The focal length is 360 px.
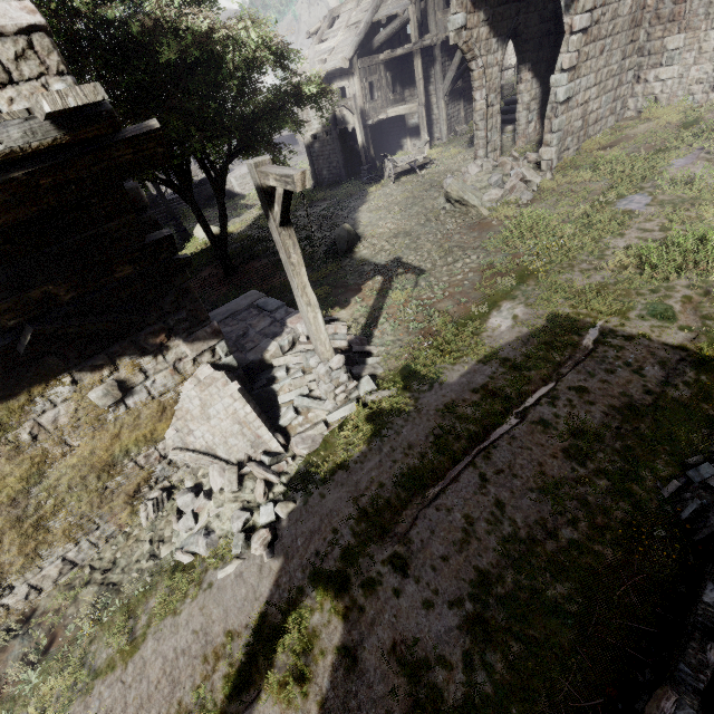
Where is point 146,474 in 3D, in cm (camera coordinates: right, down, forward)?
(-406, 227, 689)

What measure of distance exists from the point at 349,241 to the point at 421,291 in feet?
16.4

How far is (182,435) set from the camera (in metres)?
6.91

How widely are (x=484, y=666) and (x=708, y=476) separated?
12.3ft

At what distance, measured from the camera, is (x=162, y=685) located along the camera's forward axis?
468 cm

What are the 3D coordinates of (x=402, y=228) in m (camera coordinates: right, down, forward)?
(1.74, -4.95, 13.73)

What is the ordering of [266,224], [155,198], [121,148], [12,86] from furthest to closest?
[155,198] → [266,224] → [12,86] → [121,148]

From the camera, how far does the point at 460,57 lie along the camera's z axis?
20.6 meters

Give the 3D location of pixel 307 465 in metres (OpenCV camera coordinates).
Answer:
(-0.92, 2.01, 6.61)

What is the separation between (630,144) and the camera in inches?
494

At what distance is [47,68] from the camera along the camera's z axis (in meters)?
4.37

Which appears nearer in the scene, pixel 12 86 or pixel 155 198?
pixel 12 86

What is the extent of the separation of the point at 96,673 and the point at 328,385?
5411 mm

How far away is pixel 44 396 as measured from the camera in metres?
5.41

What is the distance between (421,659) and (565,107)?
15572mm

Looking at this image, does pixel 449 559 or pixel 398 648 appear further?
pixel 449 559

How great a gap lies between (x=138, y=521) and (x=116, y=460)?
1.44 meters

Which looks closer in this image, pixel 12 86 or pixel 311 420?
pixel 12 86

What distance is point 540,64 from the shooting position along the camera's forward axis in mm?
15016

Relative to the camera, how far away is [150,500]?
6945 millimetres

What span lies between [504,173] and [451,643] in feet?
46.9

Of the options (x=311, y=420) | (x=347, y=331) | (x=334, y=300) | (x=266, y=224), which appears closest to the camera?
(x=311, y=420)

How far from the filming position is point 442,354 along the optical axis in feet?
25.8
